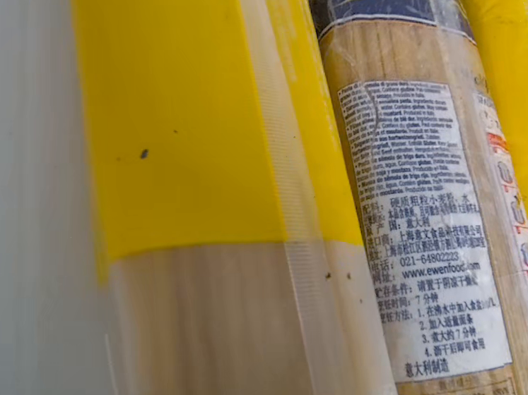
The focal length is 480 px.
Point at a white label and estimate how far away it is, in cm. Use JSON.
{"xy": [418, 195], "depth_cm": 14.9}
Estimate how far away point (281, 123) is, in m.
0.12
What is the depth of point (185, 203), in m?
0.10
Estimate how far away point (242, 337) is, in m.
0.10
